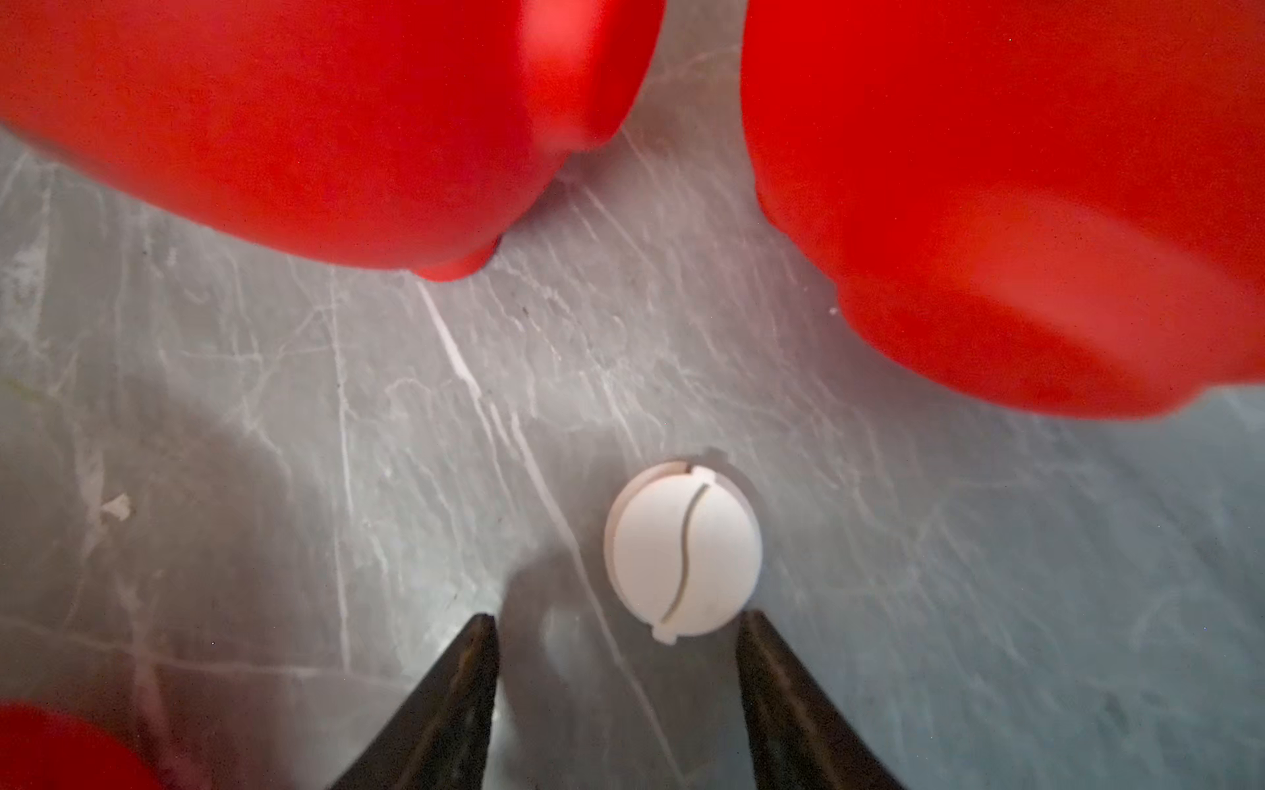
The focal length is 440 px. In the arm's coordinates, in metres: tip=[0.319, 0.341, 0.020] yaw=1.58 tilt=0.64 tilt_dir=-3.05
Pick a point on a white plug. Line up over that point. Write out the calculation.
White plug: at (683, 551)
Spot straight below the gripper: (623, 629)
Offset right in the picture ≈ 0.013 m
Offset up in the picture ≈ 0.017 m
Picture right, in the arm's axes = (cos(yaw), sin(yaw)) = (cos(1.58), sin(1.58)) = (-0.009, 1.000)
Picture up, in the arm's axes = (-sin(yaw), cos(yaw)) = (-1.000, -0.009)
Move = offset right * picture right + offset up * picture up = 0.013 * (-0.009, 1.000) + 0.017 * (-1.000, -0.009) = (-0.017, 0.013) m
Goal = tip + move = (0.319, 0.341) + (-0.017, 0.013) = (0.302, 0.354) m
Length of the move = sqrt((-0.017)^2 + 0.013^2) = 0.021 m
Already lined up (within 0.02 m)? 0.021 >= 0.02, so no
